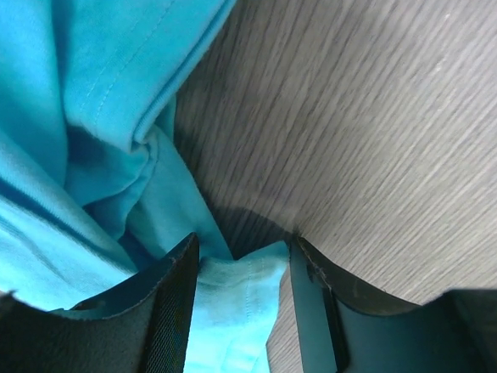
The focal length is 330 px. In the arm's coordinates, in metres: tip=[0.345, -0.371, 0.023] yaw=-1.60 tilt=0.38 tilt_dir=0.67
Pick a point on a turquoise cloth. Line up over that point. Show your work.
Turquoise cloth: at (90, 194)
Going straight down, the gripper lands at: (250, 231)
Offset right in the image ≈ -0.056 m
Offset up in the image ≈ 0.029 m
Image right, in the arm's axes = (cos(yaw), sin(yaw)) = (cos(-1.60), sin(-1.60)) = (-0.029, -1.000)
Image up, in the arm's axes = (-sin(yaw), cos(yaw)) = (1.000, -0.029)
Move = offset right × image right + offset up × image up = -0.056 × (-0.029, -1.000) + 0.029 × (1.000, -0.029) = (0.031, 0.055) m
Goal = tip + move = (0.345, -0.371) + (0.031, 0.055) = (0.376, -0.316) m
Distance to move = √(0.031² + 0.055²) = 0.063 m
Lined up to begin with (within 0.02 m)? 0.063 ≥ 0.02, so no
